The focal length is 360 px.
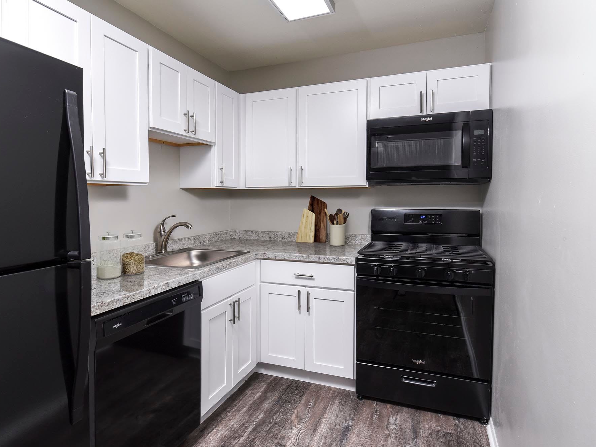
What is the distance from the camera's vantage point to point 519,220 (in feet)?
4.70

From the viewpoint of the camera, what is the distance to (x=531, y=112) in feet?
4.16

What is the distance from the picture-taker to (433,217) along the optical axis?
8.71 ft

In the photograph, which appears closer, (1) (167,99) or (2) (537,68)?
(2) (537,68)

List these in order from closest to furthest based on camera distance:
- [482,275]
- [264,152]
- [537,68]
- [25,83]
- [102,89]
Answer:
[25,83] → [537,68] → [102,89] → [482,275] → [264,152]

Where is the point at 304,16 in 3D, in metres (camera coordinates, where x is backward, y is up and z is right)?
(-2.11, 1.23, 0.04)

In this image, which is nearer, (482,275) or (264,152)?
(482,275)

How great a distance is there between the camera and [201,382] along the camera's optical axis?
6.07 ft

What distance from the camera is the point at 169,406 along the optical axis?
163 cm

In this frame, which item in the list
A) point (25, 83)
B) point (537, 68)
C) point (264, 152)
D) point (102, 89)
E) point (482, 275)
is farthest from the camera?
point (264, 152)

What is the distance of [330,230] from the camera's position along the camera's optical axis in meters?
2.83

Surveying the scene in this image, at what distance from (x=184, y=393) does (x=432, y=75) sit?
240cm

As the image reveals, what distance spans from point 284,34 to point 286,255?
1.61 meters

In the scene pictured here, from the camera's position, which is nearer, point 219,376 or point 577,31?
point 577,31

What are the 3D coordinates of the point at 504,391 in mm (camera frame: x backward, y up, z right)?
(-1646, -778, 957)

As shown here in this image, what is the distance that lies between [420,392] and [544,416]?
3.82ft

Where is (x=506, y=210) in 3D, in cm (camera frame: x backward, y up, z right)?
(-169, 6, 99)

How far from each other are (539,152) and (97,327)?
5.38 feet

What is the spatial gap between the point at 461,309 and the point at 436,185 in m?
1.05

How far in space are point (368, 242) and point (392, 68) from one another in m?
1.40

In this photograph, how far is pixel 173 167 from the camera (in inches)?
104

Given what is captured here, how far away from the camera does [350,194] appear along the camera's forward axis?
296 cm

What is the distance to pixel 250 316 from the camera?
7.95 ft
